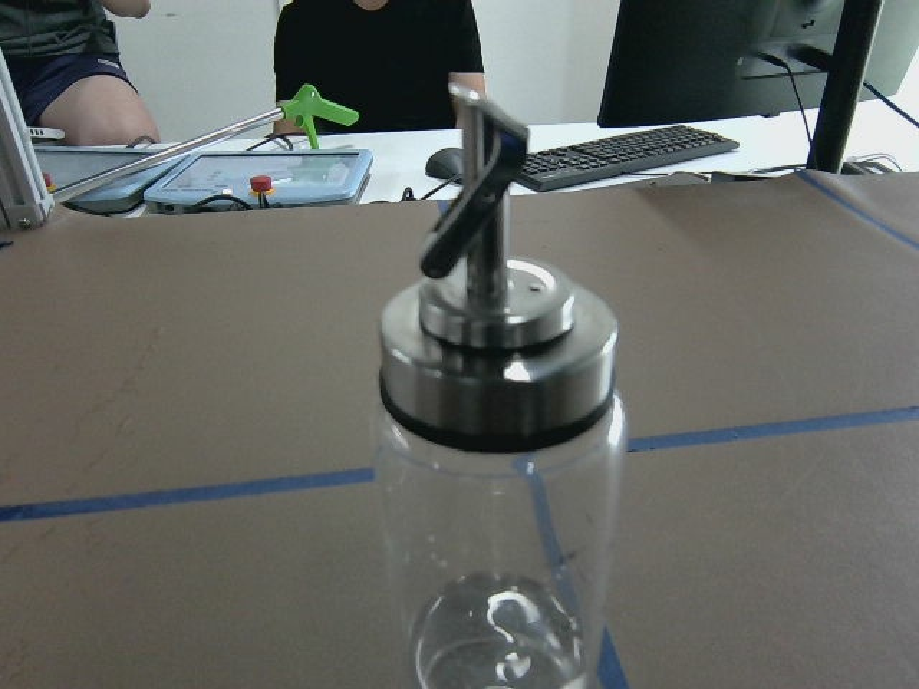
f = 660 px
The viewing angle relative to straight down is 58 degrees.
